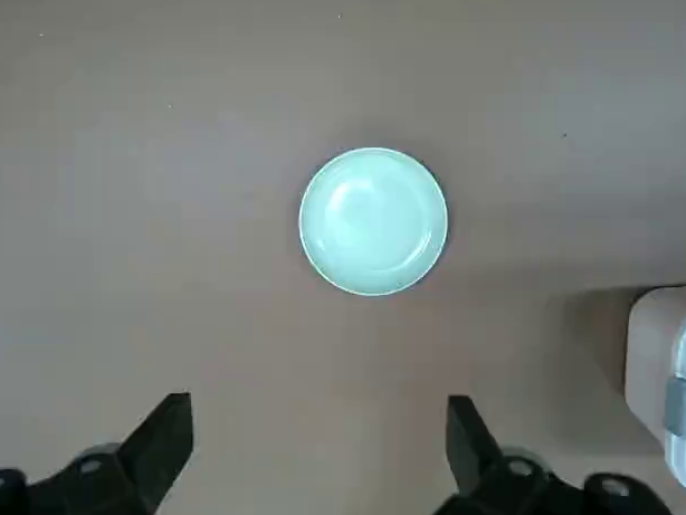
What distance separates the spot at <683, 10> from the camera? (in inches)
About 21.2in
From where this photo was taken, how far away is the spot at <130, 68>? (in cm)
About 59.4cm
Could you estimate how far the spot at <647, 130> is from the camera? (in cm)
About 56.4cm
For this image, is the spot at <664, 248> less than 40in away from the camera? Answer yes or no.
Yes
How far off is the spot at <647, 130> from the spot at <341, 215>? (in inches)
About 16.5in
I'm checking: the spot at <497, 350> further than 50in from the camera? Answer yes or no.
No
